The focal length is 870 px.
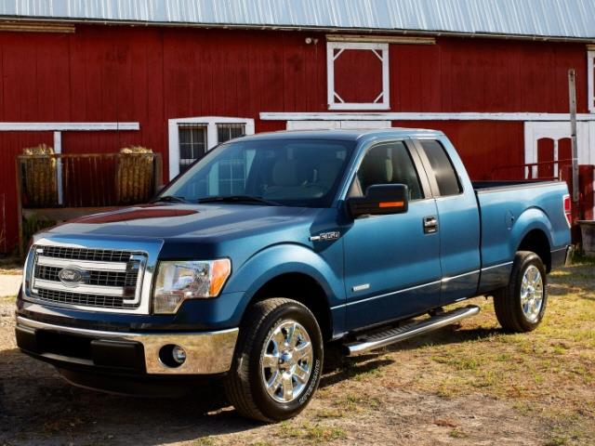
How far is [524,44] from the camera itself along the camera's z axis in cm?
1889

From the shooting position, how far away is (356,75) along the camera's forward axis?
679 inches

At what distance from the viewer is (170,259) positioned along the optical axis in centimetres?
488

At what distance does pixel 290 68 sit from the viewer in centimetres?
1678

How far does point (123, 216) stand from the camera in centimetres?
573

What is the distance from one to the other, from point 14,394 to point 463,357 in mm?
3424

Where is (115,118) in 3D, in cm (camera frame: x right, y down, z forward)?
(-329, -190, 1582)

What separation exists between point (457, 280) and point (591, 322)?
232 centimetres

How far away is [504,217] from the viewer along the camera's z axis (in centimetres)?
747

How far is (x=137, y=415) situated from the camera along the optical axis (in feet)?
18.2

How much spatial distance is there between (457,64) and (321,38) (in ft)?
10.3

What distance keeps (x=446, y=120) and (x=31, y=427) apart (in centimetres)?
1411

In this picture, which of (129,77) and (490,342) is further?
(129,77)

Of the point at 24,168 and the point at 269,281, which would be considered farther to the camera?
the point at 24,168

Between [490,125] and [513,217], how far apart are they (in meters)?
11.4

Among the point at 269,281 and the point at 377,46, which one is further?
the point at 377,46

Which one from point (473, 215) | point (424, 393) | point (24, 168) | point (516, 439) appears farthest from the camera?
point (24, 168)

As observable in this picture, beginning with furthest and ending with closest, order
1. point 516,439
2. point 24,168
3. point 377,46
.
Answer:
1. point 377,46
2. point 24,168
3. point 516,439

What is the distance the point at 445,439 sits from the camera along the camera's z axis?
16.2 feet

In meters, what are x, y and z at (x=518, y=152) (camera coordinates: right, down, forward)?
(4.80, -1.53, 18.98)

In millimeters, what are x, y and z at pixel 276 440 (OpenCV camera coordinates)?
(-118, 1230, 4926)

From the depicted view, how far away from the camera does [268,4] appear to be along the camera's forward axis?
16578 mm

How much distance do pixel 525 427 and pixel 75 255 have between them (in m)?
2.86
